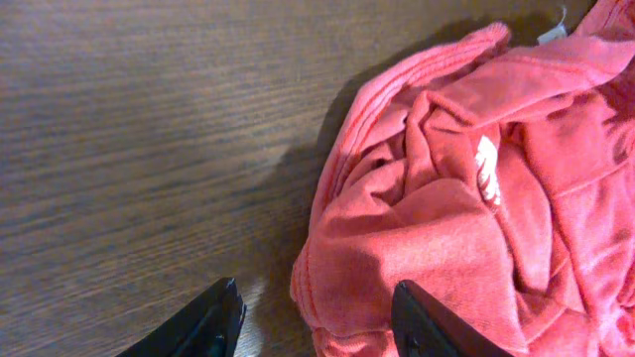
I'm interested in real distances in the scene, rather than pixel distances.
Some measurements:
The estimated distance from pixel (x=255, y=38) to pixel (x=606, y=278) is 19 centimeters.
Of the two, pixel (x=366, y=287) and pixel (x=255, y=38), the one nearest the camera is pixel (x=366, y=287).
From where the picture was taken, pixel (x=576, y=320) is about 12 centimeters away.
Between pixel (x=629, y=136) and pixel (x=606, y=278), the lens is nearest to pixel (x=606, y=278).
